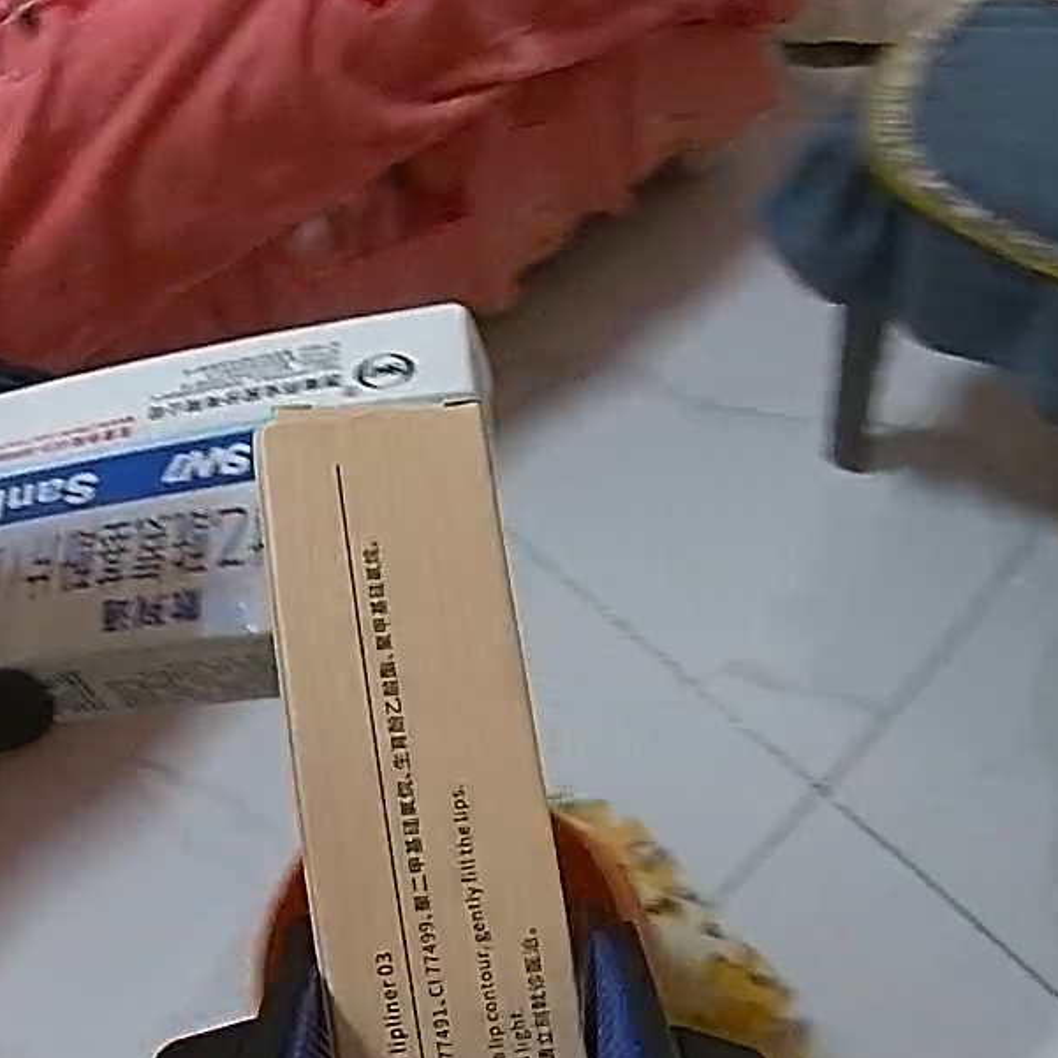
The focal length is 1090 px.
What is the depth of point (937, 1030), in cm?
74.0
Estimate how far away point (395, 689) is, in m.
0.111
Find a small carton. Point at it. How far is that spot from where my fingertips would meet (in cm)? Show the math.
Where the fingertips would meet: at (453, 990), depth: about 12.9 cm
Small carton: at (442, 939), depth: about 10.6 cm
Ahead = object depth - fingertip depth = 10.6 - 12.9 = -2.3 cm
Right of the fingertips: about -0.1 cm
Down from the fingertips: about -1.2 cm
Total distance = sqrt(ahead^2 + right^2 + down^2) = sqrt((-2.3)^2 + (-0.1)^2 + (-1.2)^2) = 2.6 cm
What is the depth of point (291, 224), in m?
0.806
